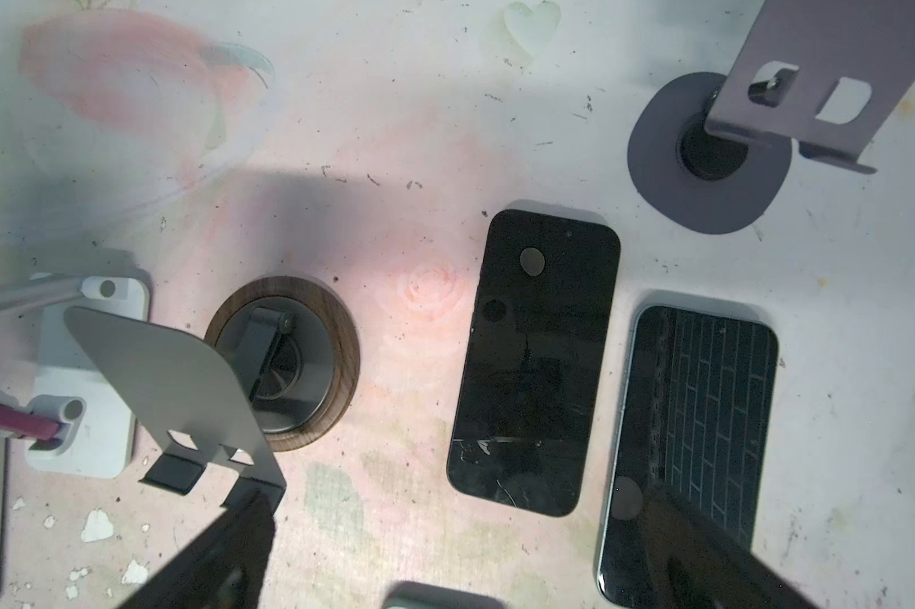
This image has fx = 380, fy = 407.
measured depth of the wood-rimmed disc located at (336,337): 8.5 inches
left/right shift for the wood-rimmed disc located at (336,337): 2.5 inches left
